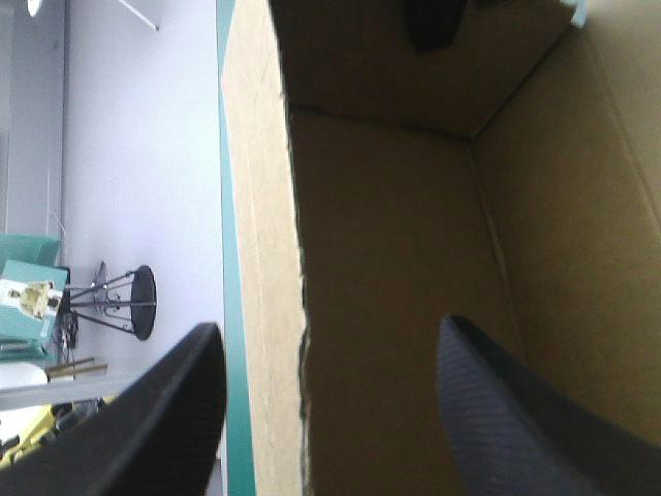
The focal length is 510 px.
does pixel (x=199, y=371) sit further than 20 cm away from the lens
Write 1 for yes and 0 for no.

0

